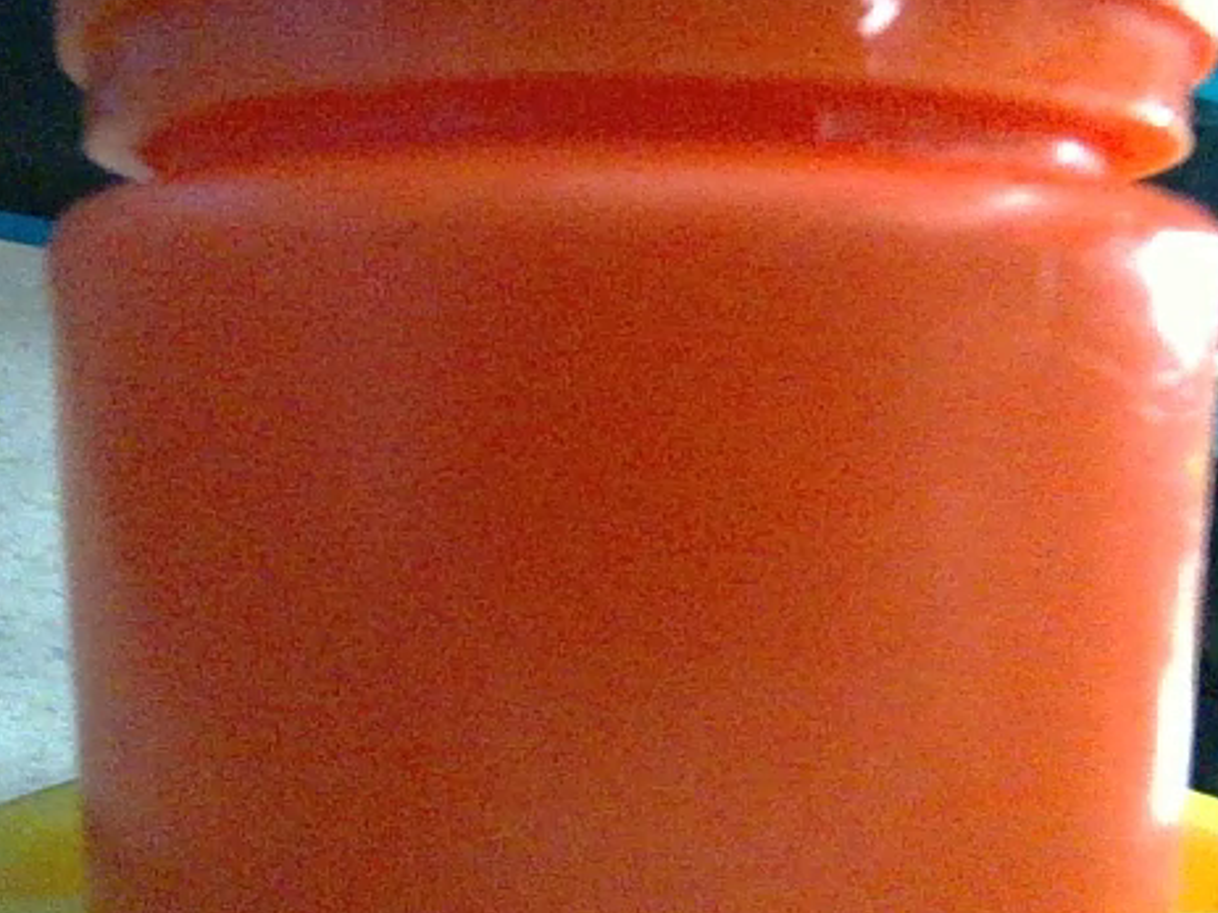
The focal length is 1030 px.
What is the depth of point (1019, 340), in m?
0.046
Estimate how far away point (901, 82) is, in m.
0.047
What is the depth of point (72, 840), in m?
0.068
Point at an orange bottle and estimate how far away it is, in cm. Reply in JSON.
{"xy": [637, 327], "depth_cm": 4.4}
